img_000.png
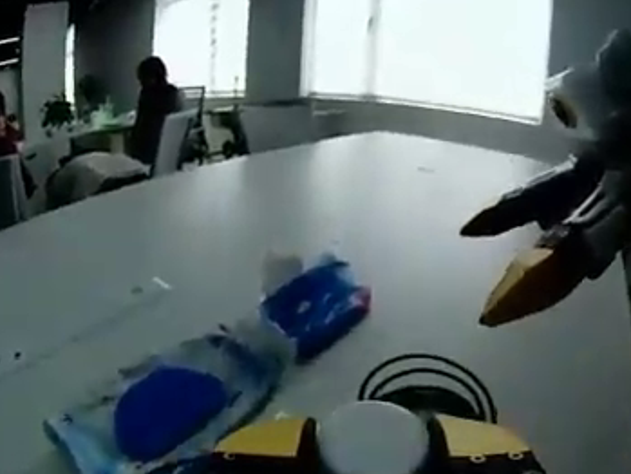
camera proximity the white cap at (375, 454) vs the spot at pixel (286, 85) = The white cap at (375, 454).
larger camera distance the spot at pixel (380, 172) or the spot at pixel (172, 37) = The spot at pixel (172, 37).
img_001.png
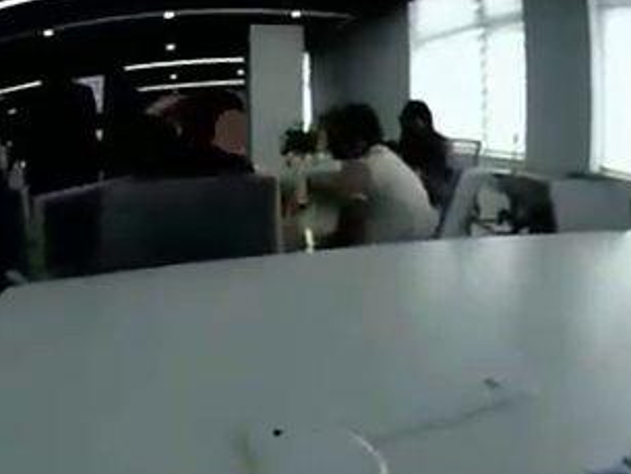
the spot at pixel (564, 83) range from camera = 8.7 feet.
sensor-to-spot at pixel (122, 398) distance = 1.4 feet.
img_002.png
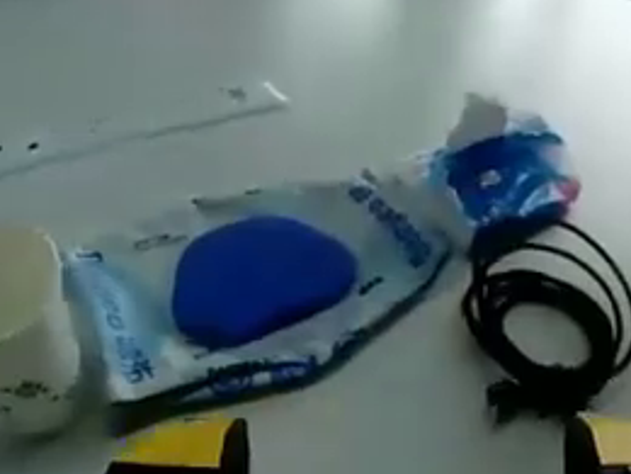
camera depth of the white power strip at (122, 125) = 1.4 feet.
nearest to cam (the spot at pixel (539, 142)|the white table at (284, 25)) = The spot at pixel (539, 142).
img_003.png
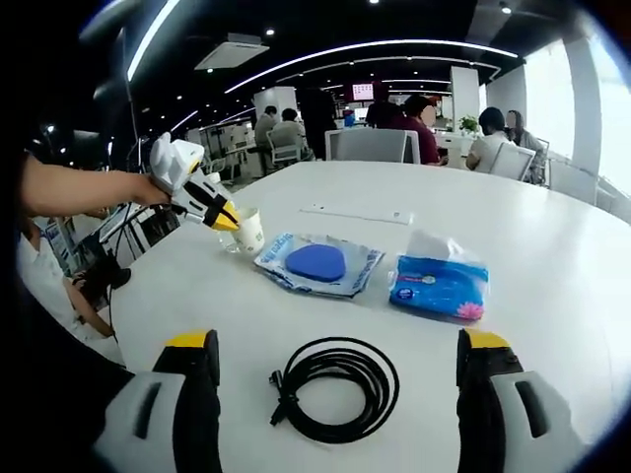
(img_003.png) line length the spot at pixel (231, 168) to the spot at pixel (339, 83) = 12.2 feet.
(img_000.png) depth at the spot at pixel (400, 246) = 1.9 feet.
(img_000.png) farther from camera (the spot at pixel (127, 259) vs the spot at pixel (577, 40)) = The spot at pixel (577, 40).
